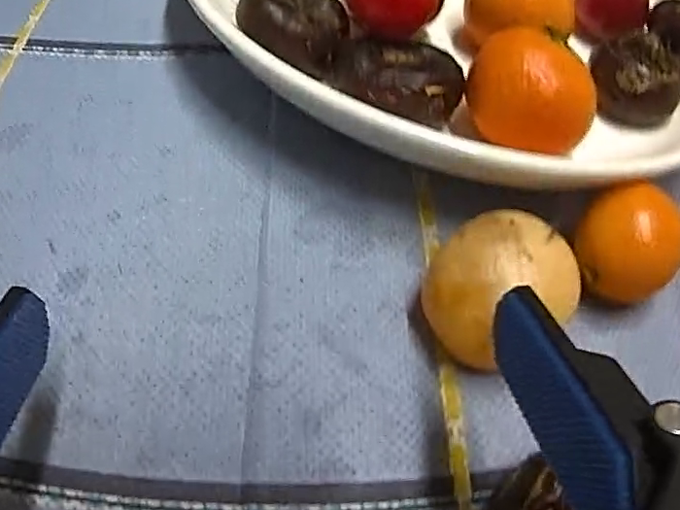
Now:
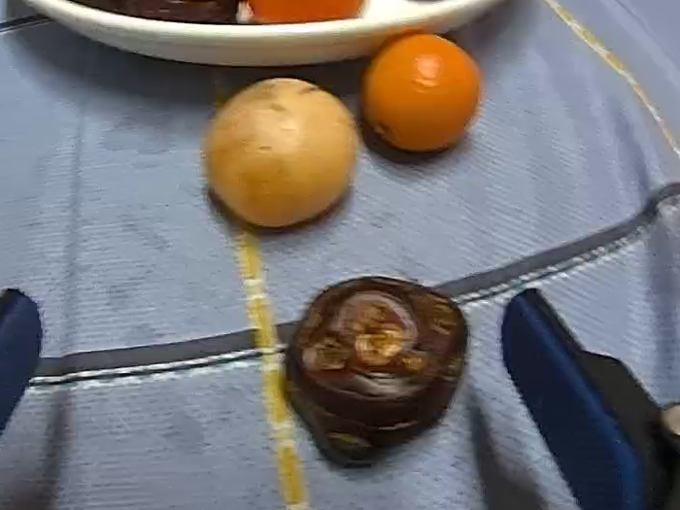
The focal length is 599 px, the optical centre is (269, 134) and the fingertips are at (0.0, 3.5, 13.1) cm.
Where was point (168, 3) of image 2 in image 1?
[396, 91]
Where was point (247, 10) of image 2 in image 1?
[462, 109]
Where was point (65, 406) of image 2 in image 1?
out of view
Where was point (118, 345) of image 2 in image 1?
[308, 479]
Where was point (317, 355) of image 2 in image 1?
out of view
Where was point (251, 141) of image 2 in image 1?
[495, 287]
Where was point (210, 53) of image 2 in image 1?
[425, 156]
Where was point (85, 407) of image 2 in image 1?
out of view
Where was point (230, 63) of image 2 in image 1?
[441, 170]
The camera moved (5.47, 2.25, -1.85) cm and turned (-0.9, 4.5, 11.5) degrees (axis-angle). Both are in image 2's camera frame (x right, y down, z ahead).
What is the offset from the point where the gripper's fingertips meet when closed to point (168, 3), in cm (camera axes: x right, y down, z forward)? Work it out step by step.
Same point in image 1: (396, 91)
Lens distortion: small
Corrected for the turn = (396, 91) rotated by (0.9, -4.5, -11.5) degrees = (336, 63)
Disparity in x = 336 - 168 = 168 px
Pixels from centre = 336 - 269 = 67 px
Depth = (focal length * move right - pixels from centre * move ahead) / disparity = (599 * 5.47 - 67 * (-1.85)) / 168 = (3276.53 - (-123.95)) / 168 = 3400.48 / 168 = 20.2 cm
Right of the camera ~ -3.5 cm
Down from the camera ~ -4.6 cm
From the fingertips = (right, down, depth) - fingertips = (-3.5, -4.6, 20.2) - (0.0, 3.5, 13.1) = (-3.5, -8.1, 7.1) cm
Would closing now pinch that exact spot? no
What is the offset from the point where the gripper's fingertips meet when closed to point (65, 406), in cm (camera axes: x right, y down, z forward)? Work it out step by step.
Same point in image 1: out of view, so can't triangulate
Depth by eye ~ 13.3 cm
Right of the camera ~ -5.1 cm
Down from the camera ~ 6.8 cm
From the fingertips = (right, down, depth) - fingertips = (-5.1, 6.8, 13.3) - (0.0, 3.5, 13.1) = (-5.1, 3.3, 0.2) cm
Would closing now pinch that exact spot? no
